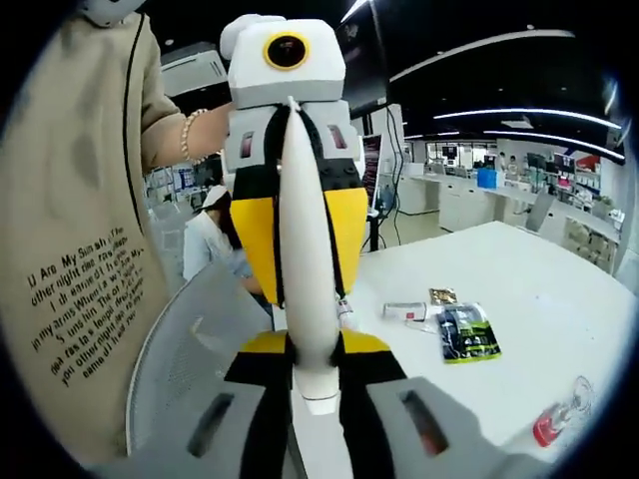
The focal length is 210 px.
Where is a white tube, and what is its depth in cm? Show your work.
Location: (305, 237)
Endpoints: (280, 251), (330, 246)
Apparent span = sqrt((330 - 280)^2 + (251 - 246)^2) = 50 px
Actual span ≈ 2.0 cm
Depth = focal length * actual span / apparent span = 210 * 2.0 / 50 = 8.4 cm
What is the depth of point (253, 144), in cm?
11.0
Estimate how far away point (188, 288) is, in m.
0.247
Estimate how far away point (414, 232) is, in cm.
269.4
